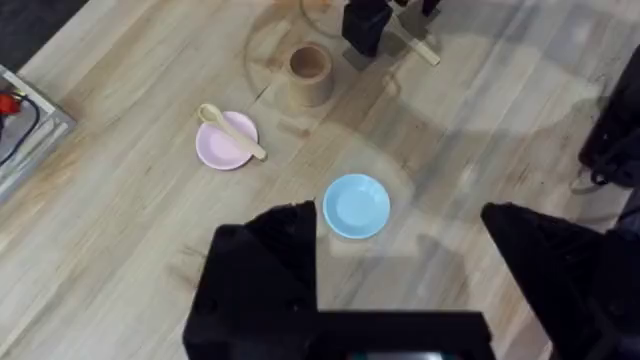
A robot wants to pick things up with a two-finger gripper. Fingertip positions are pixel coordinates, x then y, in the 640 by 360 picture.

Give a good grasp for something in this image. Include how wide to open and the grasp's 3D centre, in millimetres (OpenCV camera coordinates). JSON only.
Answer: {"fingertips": [[195, 158], [254, 120]], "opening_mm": 90, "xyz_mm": [-118, -57, 470]}

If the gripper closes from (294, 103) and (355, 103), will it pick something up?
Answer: No

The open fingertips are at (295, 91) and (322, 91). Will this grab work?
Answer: No

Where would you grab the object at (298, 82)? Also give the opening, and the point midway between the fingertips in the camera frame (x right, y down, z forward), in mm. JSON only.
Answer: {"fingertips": [[279, 80], [341, 73]], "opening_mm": 79, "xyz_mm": [-8, -136, 462]}

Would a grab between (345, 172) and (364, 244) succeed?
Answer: Yes

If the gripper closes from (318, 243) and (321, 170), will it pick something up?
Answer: No

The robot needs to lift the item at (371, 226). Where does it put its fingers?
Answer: [[319, 197], [392, 217]]

